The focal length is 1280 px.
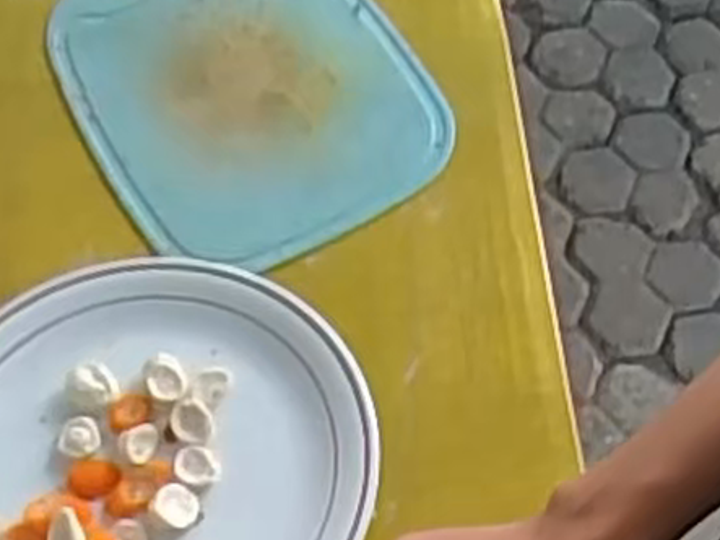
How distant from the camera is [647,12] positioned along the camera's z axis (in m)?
1.907

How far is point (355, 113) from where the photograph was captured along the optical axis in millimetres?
744

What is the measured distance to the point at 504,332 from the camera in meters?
0.657

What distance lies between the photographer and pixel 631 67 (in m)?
1.834

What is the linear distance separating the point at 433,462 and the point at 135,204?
23.1 centimetres

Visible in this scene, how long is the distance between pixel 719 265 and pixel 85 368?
3.791ft

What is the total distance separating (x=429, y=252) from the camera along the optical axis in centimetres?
68.5

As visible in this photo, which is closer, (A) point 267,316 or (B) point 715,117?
(A) point 267,316

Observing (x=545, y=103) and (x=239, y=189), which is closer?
(x=239, y=189)

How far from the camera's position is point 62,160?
0.749 m

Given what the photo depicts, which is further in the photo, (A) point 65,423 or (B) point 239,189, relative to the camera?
(B) point 239,189

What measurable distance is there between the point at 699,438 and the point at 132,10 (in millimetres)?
491

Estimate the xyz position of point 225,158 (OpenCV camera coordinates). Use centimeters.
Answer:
(-7.6, -6.3, 73.6)

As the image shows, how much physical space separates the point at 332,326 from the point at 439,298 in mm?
59

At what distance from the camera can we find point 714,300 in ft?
5.281

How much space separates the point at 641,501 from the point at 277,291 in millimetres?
274

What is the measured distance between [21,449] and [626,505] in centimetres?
32.3

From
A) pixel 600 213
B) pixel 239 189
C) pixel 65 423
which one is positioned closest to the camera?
pixel 65 423

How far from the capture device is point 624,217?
1.666 meters

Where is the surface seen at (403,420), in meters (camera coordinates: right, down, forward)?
(0.022, 0.074, 0.625)

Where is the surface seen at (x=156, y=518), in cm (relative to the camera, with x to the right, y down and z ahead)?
(-9.5, 11.6, 60.3)

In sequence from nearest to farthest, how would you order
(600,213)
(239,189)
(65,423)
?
(65,423) < (239,189) < (600,213)

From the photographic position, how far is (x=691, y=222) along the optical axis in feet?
5.472
